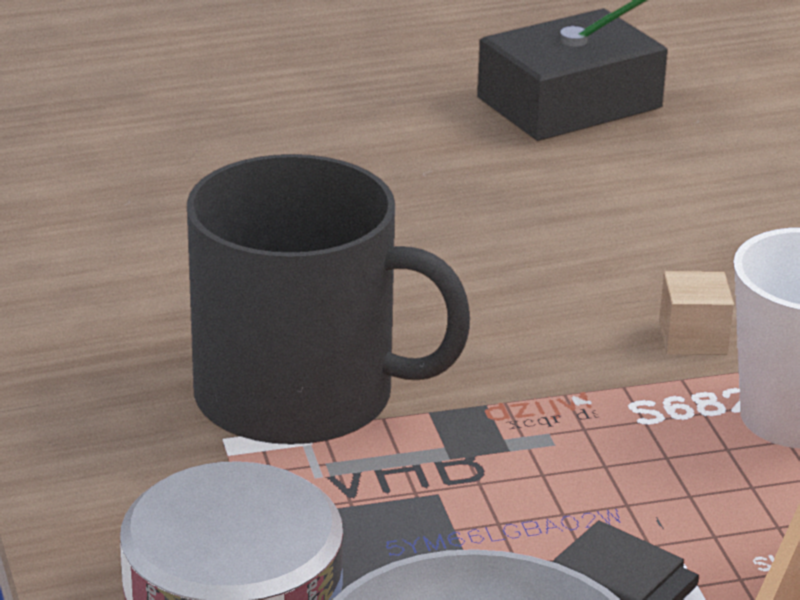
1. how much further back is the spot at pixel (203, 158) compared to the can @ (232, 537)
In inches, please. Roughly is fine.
13 in
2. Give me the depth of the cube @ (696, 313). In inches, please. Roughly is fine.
39 in
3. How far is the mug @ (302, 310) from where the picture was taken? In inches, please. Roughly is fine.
35 in
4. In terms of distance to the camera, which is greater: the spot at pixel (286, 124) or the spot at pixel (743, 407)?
the spot at pixel (286, 124)
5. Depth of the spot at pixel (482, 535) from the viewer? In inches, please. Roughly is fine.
34 in
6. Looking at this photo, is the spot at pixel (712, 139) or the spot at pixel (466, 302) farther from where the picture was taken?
the spot at pixel (712, 139)
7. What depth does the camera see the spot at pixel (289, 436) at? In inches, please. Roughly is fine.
36 in
